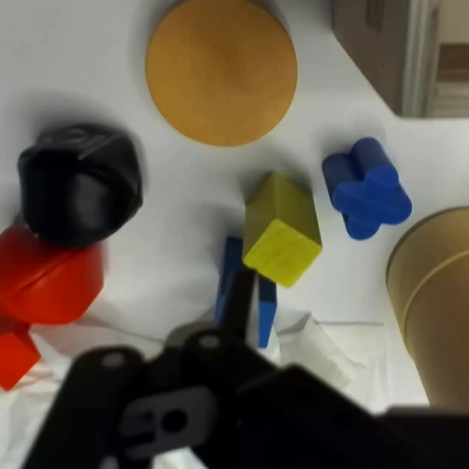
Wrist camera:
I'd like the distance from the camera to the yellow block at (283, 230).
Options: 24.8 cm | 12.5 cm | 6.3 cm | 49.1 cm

24.8 cm

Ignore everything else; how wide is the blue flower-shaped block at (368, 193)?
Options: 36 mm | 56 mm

36 mm

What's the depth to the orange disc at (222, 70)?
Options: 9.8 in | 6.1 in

9.8 in

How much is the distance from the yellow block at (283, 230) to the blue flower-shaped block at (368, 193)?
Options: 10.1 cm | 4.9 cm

4.9 cm

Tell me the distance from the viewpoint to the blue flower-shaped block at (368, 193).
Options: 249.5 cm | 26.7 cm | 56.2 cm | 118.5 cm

26.7 cm

